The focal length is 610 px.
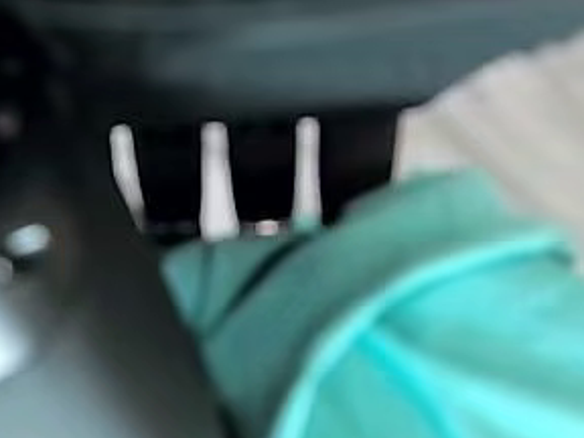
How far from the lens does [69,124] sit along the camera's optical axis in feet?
0.186

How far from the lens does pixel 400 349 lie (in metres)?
0.096

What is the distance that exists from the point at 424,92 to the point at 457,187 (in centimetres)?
2.8

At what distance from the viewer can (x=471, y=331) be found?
97mm

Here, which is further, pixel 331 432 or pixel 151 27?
pixel 331 432

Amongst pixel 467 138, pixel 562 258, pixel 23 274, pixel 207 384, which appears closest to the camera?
pixel 23 274

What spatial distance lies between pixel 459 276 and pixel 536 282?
1.2cm

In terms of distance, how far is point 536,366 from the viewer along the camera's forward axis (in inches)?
3.84

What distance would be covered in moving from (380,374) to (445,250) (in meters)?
0.022

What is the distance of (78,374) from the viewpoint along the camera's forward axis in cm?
5.6

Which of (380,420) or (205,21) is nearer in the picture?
(205,21)

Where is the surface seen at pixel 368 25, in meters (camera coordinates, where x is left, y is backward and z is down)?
(-0.007, -0.062, -0.019)

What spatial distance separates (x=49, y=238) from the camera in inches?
2.07

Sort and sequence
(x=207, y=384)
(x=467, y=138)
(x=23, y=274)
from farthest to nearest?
1. (x=467, y=138)
2. (x=207, y=384)
3. (x=23, y=274)

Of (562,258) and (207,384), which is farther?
(562,258)

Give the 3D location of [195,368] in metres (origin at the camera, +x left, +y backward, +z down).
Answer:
(0.011, -0.071, 0.018)

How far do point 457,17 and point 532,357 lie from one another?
5.8 centimetres

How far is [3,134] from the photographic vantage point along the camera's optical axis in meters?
0.054

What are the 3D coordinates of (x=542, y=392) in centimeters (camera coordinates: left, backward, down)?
(-3.8, -9.7, 2.7)

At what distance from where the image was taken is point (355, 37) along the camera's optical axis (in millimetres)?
64

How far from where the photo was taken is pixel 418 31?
0.210 ft

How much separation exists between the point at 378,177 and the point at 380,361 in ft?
0.109
